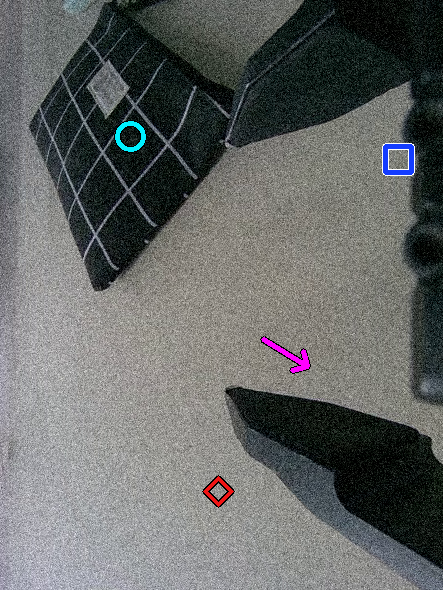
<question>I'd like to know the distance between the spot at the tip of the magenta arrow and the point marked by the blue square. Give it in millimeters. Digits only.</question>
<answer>87</answer>
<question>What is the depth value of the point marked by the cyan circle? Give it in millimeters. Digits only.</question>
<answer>219</answer>
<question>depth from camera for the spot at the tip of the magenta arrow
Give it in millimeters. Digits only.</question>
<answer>142</answer>
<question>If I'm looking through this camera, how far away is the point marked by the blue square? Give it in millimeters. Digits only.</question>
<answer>138</answer>
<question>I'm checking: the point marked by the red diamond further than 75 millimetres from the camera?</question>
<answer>Yes.</answer>
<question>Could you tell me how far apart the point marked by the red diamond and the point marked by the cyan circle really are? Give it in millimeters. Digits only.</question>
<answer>198</answer>
